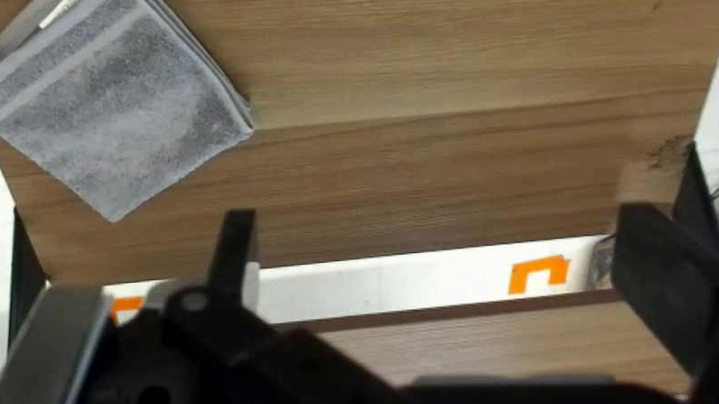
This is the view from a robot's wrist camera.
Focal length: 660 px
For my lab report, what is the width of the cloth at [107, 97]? Roughly 170mm
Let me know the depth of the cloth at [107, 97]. Roughly 502mm
